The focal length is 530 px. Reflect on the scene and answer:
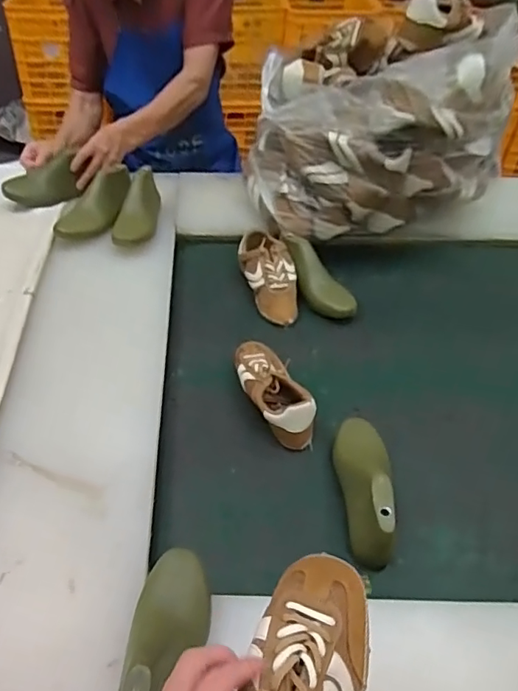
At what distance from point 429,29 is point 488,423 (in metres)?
0.72

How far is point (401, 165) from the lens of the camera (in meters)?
1.12

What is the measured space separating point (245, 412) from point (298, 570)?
45.9 centimetres

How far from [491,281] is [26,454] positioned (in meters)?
0.97

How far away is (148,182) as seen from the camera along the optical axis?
3.891 ft

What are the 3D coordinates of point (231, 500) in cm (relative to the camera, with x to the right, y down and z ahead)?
(-3.7, 21.6, 70.1)

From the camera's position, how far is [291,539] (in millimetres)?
656

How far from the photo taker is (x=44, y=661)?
457mm

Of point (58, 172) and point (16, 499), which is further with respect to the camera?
point (58, 172)

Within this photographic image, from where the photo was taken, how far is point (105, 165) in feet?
4.14

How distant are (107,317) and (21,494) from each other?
0.41 metres

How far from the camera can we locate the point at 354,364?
954mm

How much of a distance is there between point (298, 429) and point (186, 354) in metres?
0.26

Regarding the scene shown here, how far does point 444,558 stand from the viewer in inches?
25.49

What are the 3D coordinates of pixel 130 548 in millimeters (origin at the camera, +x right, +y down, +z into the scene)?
(-152, 239, 574)

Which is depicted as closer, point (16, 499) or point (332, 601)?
point (332, 601)

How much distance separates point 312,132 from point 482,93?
0.921ft

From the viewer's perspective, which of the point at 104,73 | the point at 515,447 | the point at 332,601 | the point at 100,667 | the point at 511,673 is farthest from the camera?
the point at 104,73

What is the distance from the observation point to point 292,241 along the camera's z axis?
1.11 m

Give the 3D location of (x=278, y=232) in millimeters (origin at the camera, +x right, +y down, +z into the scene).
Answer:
(31, -207, 1183)

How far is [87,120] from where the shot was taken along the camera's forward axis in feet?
4.91

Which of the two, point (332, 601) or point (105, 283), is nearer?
point (332, 601)

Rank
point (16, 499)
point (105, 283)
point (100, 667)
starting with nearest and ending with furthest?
point (100, 667)
point (16, 499)
point (105, 283)
